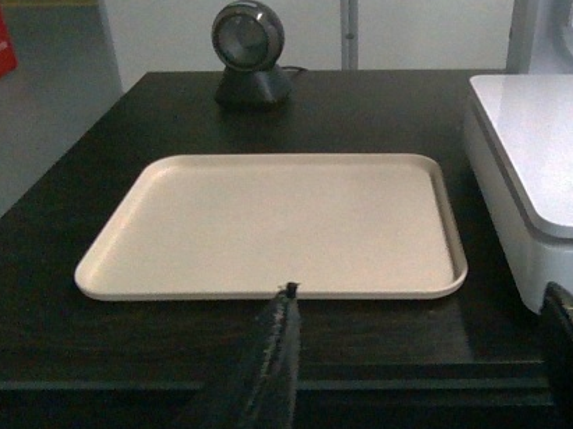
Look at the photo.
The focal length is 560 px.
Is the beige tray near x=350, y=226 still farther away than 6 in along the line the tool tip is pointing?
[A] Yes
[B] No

[A] Yes

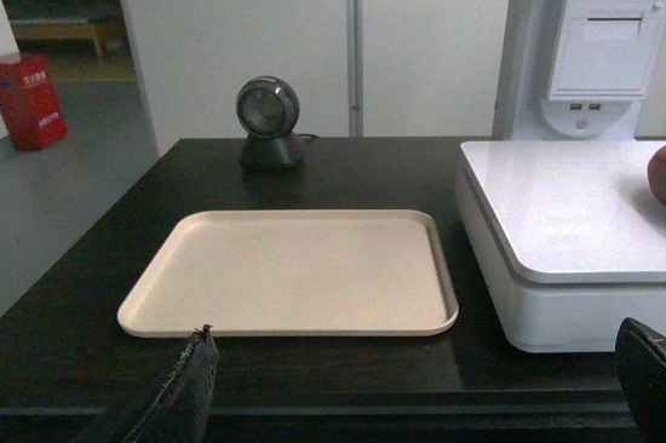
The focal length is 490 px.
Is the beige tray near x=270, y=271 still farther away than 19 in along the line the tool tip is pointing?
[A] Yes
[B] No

[B] No

